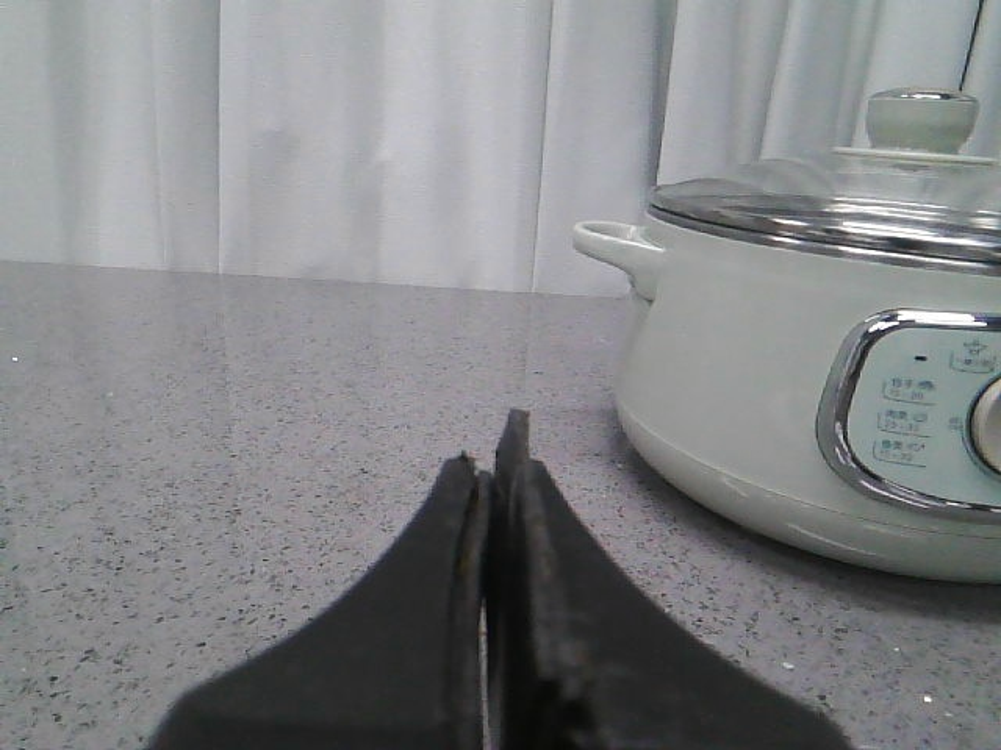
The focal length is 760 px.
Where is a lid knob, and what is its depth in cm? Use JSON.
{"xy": [923, 119], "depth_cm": 34.8}
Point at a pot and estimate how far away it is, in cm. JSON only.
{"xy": [815, 392], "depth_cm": 29.2}
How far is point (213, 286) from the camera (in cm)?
75.5
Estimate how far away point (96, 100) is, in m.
0.732
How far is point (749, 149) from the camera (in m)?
0.772
